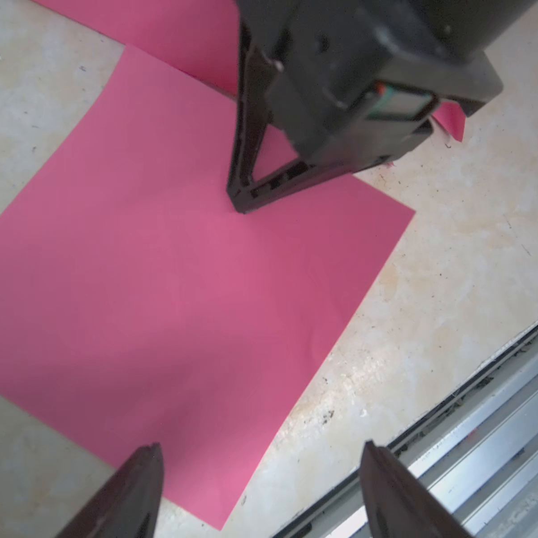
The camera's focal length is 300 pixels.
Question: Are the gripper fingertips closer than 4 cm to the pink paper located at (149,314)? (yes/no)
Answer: No.

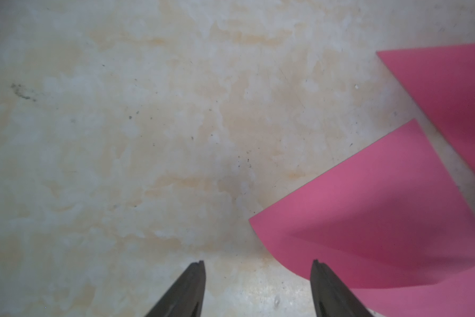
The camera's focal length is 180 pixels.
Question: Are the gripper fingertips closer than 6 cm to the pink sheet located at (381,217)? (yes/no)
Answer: No.

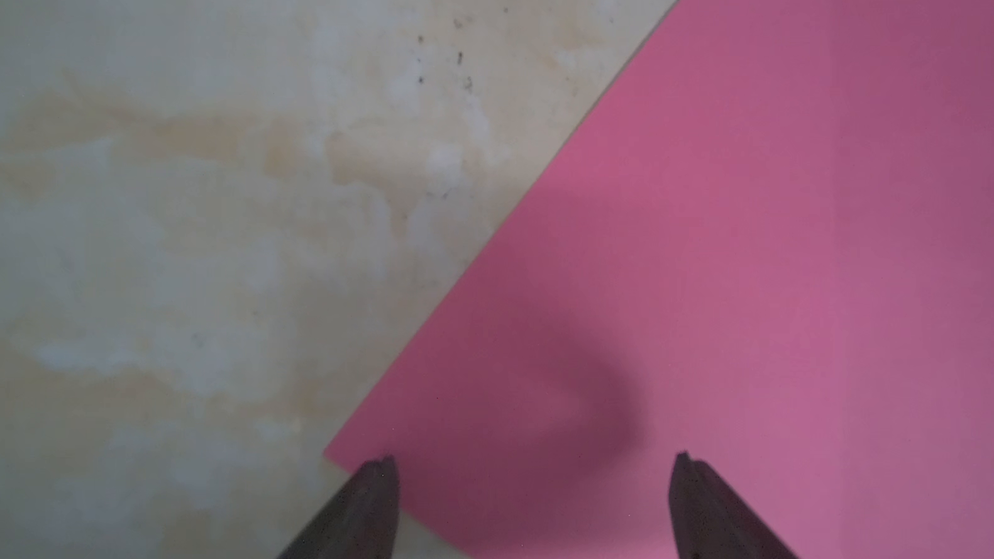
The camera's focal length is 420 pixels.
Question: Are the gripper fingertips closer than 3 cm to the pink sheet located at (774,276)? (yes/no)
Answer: No.

